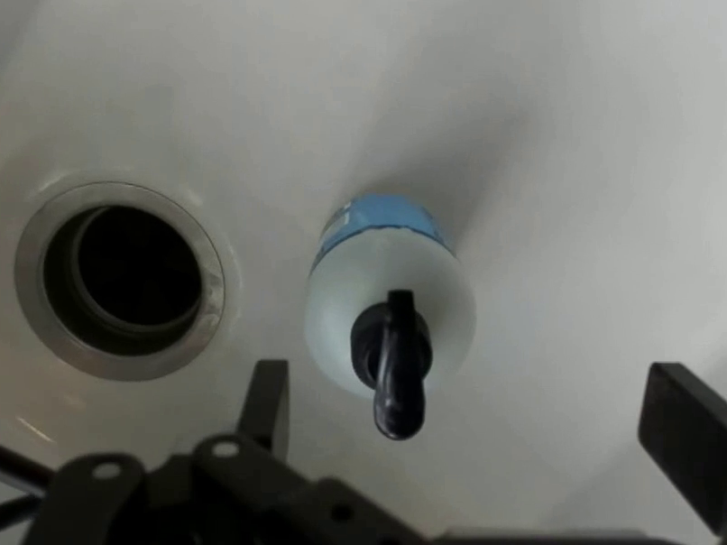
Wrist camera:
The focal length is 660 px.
Q: How far into the scene is the round drain at x=118, y=263, counting from the camera? (in cm) Just the number.
A: 37.4
Q: Any idea how wide the round drain at x=118, y=263 is? (in cm) Just the number.
A: 11.5
